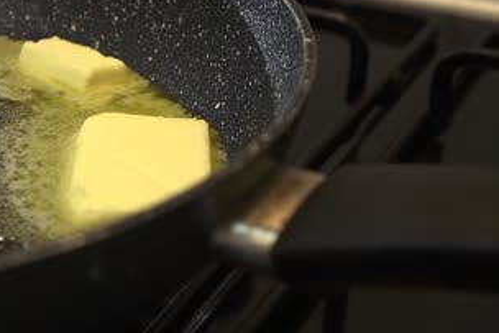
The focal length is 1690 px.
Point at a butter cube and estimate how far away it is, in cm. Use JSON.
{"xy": [133, 163], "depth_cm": 47.0}
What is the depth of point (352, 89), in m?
0.555
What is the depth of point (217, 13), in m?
0.534
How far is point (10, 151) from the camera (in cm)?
50.8
